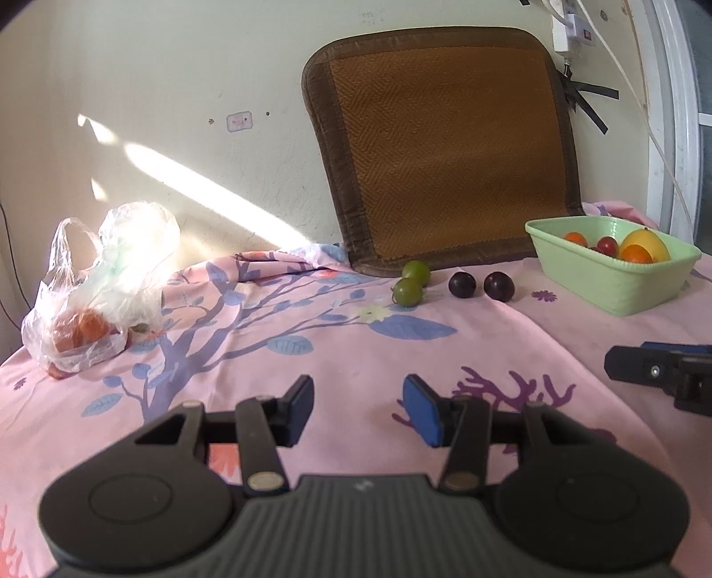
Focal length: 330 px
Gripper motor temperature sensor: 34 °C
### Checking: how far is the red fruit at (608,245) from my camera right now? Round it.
It's 33 cm away.

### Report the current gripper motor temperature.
The gripper motor temperature is 34 °C.

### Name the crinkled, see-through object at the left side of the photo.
A plastic bag

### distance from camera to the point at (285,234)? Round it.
Roughly 45 cm.

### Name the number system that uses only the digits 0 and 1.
Binary

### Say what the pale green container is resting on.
A pink patterned cloth

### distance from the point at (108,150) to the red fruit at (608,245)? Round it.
About 70 cm apart.

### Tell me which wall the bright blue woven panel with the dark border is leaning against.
The panel is brown, not blue; it leans against the pale back wall.

